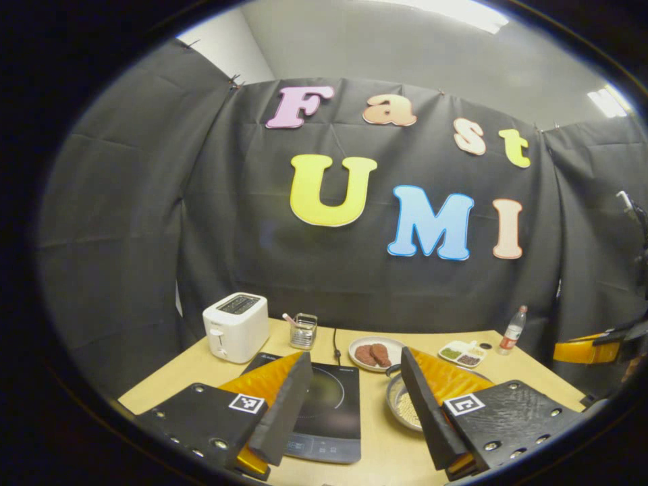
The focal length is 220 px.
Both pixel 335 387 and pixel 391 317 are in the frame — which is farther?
pixel 391 317

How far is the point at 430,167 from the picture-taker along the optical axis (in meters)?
0.783

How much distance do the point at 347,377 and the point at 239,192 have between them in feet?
2.896

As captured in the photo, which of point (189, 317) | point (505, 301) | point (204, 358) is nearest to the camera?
point (204, 358)

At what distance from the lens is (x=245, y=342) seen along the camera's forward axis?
51.8 centimetres

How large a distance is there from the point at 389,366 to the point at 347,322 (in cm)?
36.5

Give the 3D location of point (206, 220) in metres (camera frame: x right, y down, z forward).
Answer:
(-0.554, -0.121, 0.903)

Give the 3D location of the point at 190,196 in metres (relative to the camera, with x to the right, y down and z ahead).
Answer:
(-0.683, -0.261, 0.910)

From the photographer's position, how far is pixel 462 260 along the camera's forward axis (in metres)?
0.788

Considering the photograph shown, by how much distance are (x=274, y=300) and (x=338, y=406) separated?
607mm

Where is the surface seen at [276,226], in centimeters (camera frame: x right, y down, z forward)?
(-19.7, -7.7, 87.1)

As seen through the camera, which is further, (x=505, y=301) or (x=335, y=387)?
(x=505, y=301)

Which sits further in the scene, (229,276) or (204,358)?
(229,276)

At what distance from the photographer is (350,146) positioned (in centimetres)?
82.5

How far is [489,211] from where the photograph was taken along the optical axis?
75.7 centimetres

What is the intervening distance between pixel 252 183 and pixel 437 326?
43.12 inches

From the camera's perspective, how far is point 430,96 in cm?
75.8

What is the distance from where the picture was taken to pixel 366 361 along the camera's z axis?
56.6cm

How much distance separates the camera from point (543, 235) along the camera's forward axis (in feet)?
2.286

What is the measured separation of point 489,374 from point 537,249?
2.654ft

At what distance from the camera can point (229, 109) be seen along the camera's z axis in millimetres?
890

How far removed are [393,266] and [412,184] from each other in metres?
0.392

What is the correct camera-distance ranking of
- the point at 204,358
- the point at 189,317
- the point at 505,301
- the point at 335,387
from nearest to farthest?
the point at 335,387 < the point at 204,358 < the point at 505,301 < the point at 189,317
